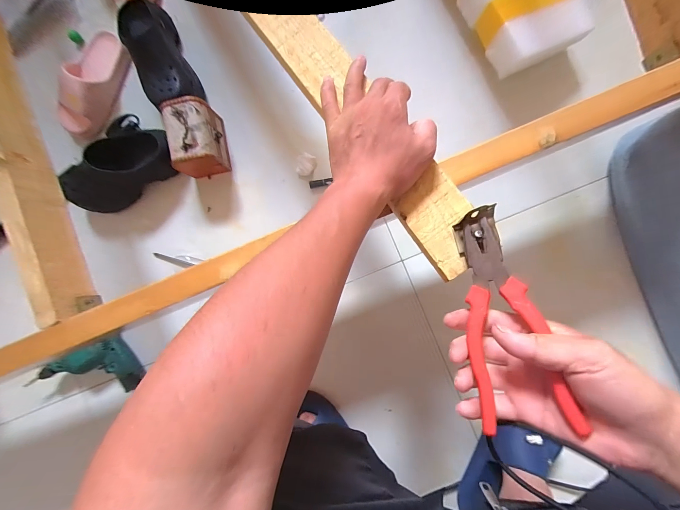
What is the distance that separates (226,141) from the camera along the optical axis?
634mm

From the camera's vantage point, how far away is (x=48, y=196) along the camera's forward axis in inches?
16.67

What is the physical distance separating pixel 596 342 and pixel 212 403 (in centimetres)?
26.1

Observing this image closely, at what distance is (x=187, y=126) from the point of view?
534 mm

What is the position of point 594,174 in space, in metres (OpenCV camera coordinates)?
(0.512, -0.162, 0.583)

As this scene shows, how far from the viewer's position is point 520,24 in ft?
1.641

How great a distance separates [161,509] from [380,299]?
53.6 cm

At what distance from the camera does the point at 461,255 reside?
0.996 feet

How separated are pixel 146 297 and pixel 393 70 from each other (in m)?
0.669

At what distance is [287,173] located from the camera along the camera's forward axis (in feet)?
2.080

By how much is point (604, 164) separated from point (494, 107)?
9.56 inches

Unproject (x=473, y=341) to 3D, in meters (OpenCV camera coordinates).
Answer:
(0.124, 0.080, 0.270)

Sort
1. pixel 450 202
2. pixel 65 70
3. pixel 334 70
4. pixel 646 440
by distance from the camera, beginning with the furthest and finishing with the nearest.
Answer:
pixel 65 70 → pixel 334 70 → pixel 450 202 → pixel 646 440

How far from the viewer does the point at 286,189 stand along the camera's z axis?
2.075ft

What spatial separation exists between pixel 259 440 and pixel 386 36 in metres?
0.757

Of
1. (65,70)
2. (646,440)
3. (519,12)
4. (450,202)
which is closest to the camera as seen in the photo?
(646,440)

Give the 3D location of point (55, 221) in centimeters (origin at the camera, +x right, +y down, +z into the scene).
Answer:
(-41.8, -5.0, 42.5)

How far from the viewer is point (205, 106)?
22.46 inches

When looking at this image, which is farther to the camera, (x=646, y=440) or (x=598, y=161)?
(x=598, y=161)

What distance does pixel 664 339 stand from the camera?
1.867 ft

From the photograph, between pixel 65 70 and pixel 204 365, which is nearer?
pixel 204 365

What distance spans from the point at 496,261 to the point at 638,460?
6.76 inches

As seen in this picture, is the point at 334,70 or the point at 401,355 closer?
the point at 334,70
